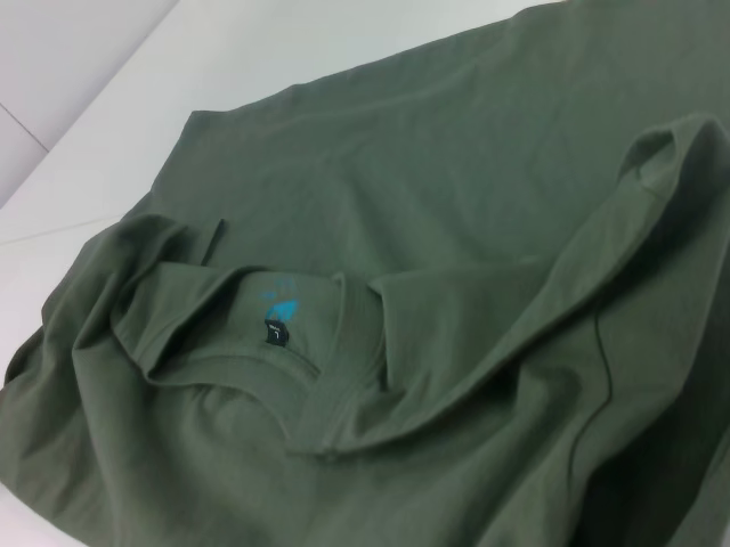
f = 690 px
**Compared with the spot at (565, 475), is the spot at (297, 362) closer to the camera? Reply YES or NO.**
NO.

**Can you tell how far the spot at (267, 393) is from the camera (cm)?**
36 centimetres.

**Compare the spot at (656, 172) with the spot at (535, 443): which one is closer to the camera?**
The spot at (535, 443).

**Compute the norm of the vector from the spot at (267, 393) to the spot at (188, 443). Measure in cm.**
5 centimetres.

